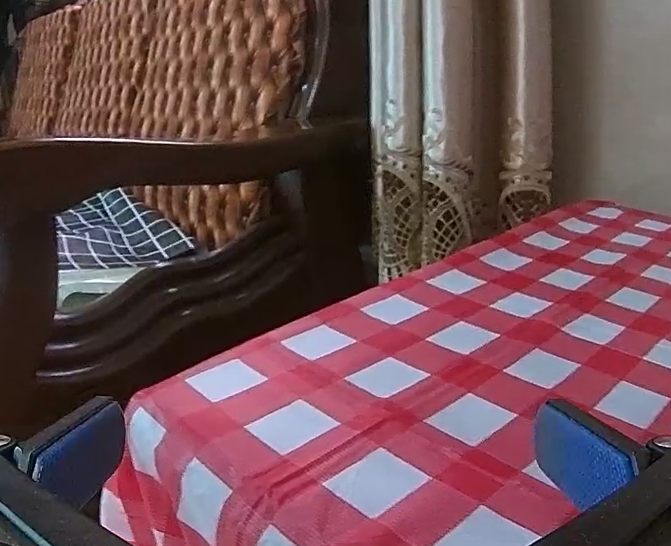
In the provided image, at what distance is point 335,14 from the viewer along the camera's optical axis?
74.9cm

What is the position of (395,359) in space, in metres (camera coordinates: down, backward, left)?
(0.048, -0.342, -0.033)

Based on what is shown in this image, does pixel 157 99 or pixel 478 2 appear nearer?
pixel 478 2

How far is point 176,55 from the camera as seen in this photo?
1.006m

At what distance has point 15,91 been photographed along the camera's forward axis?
1.820m

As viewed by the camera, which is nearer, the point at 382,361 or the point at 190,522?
the point at 190,522

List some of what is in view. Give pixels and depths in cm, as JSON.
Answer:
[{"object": "wooden sofa", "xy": [165, 110], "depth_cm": 101.9}, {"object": "bare tablecloth", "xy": [500, 344], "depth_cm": 35.3}]

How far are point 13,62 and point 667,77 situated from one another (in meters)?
2.036

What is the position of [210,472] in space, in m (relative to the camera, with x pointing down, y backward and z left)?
(0.088, -0.261, 0.054)

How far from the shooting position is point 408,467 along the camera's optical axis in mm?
255

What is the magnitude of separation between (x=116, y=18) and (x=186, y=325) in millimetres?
880

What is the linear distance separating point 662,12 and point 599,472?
25.22 inches

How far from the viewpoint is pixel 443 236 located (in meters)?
0.682

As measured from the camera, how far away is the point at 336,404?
0.303 metres

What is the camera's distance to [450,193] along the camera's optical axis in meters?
0.664

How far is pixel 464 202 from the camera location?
0.669 metres

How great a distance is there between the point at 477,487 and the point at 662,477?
17.0cm

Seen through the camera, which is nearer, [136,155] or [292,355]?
[292,355]
